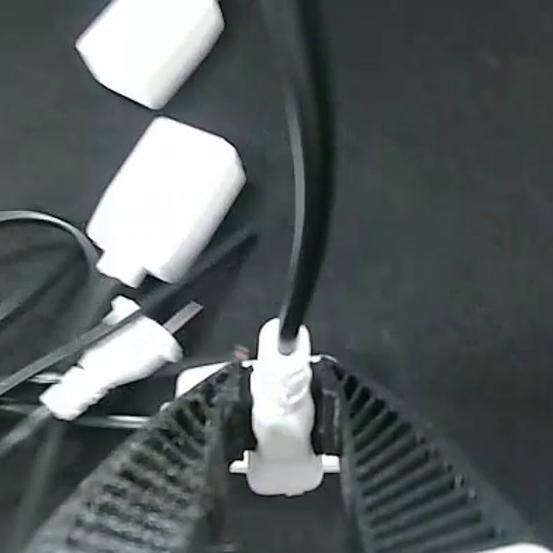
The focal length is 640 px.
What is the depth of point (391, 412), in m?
0.11
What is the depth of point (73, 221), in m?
0.23
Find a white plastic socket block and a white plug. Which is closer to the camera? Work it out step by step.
White plastic socket block: pixel (159, 28), depth ≈ 22.8 cm
White plug: pixel (284, 465), depth ≈ 12.3 cm
Comparison: 12.3 < 22.8
Closer: white plug
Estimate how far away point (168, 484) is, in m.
0.08
